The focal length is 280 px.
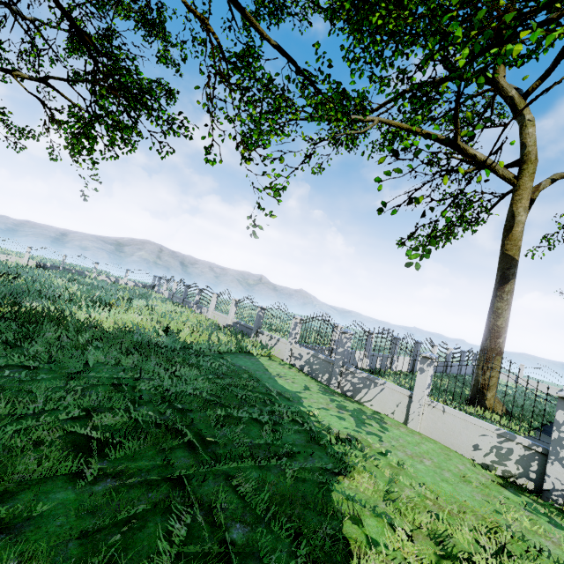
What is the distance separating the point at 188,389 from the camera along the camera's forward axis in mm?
7266

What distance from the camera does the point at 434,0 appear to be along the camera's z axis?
7.69 metres

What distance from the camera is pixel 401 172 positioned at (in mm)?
5188

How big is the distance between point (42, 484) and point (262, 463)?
9.87 ft

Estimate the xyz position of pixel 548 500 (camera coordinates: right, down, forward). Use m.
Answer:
(5.92, 4.84, 6.26)

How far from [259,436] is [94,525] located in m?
3.24

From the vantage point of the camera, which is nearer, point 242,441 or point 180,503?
point 180,503

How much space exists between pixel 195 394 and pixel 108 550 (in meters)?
4.54

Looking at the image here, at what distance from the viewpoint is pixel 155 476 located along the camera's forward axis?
400 centimetres

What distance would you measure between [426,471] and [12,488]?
7.04 m

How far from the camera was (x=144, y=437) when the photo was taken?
4590mm

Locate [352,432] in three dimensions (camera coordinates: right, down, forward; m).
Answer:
(1.81, 3.84, 7.20)

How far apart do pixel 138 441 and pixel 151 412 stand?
1155 millimetres

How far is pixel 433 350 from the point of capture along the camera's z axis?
77.3 ft

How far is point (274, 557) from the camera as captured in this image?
10.2 ft

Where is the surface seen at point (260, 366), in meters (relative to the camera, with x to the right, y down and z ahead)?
(-0.90, 3.49, 11.71)

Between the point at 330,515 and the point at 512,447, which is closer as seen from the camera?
the point at 330,515

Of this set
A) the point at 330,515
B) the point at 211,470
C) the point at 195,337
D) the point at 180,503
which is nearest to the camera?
the point at 180,503

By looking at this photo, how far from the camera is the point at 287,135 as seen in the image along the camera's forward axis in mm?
15062

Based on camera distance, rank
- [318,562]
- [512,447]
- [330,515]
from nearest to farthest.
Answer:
[318,562]
[330,515]
[512,447]

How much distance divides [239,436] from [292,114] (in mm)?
22035

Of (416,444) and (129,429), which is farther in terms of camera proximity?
(416,444)

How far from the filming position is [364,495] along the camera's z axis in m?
4.70
